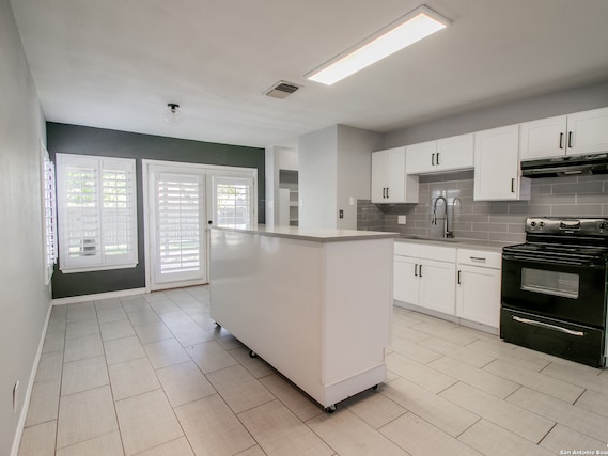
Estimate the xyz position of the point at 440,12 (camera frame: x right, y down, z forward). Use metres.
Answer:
(0.83, -1.31, 1.93)

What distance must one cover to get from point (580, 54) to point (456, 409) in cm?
274

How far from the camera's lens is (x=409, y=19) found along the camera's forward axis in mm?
1979

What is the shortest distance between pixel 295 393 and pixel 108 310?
3.10m

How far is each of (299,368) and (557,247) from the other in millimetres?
2620

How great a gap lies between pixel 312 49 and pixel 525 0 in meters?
1.33

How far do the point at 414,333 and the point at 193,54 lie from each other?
3185mm

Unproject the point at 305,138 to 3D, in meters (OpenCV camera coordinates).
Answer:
(0.02, -1.39, 4.97)

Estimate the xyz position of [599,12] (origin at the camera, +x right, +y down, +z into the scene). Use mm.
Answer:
(1792, -1305, 1907)

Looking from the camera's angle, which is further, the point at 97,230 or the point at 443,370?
the point at 97,230

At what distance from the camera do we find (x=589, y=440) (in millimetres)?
1708

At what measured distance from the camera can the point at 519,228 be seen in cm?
343

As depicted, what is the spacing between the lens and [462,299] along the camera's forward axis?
3366 mm

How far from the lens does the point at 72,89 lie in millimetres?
3152

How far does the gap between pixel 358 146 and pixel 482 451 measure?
3754mm

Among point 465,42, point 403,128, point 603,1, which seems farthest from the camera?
point 403,128

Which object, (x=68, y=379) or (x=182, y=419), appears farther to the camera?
(x=68, y=379)

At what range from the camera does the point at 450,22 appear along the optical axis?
79.4 inches

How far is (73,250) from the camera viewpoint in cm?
443

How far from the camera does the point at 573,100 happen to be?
9.91 ft

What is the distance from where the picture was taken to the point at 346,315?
202cm

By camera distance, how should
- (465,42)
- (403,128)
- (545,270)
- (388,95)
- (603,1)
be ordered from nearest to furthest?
1. (603,1)
2. (465,42)
3. (545,270)
4. (388,95)
5. (403,128)

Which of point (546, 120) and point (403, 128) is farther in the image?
point (403, 128)
